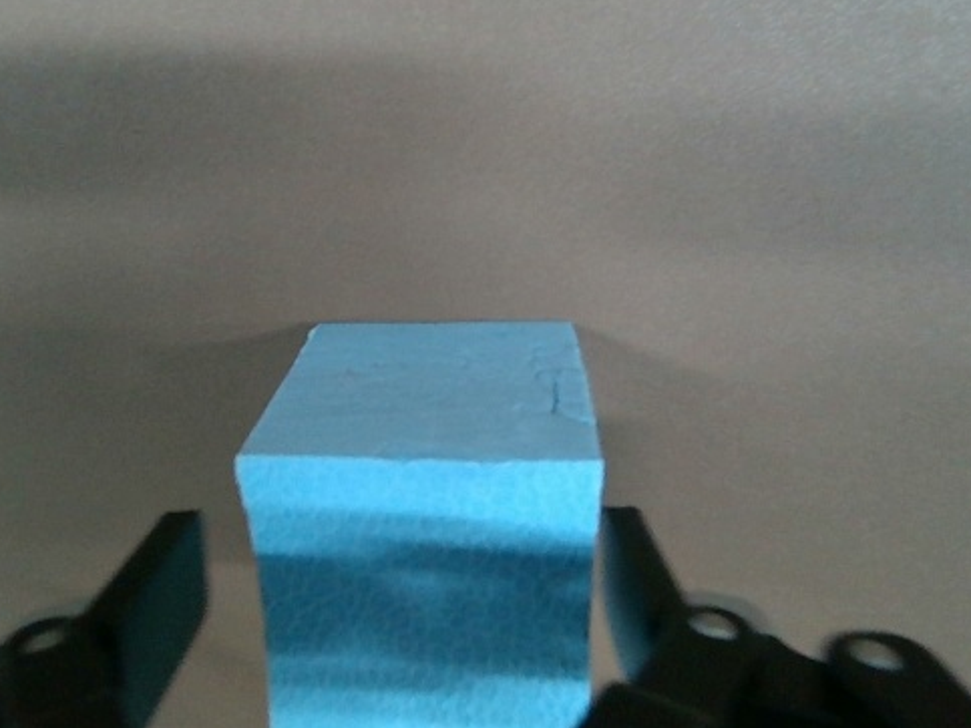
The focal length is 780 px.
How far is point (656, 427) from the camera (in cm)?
17.6
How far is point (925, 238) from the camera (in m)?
0.161
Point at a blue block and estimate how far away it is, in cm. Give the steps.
Pixel: (421, 461)
Opposite edges: (250, 526), (596, 526)
Size in pixels = 596 - 250 = 346 px
Actual size ≈ 5.5 cm
Distance = focal length · actual size / size in pixels = 780 · 5.5 / 346 = 12.4 cm
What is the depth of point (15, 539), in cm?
19.9
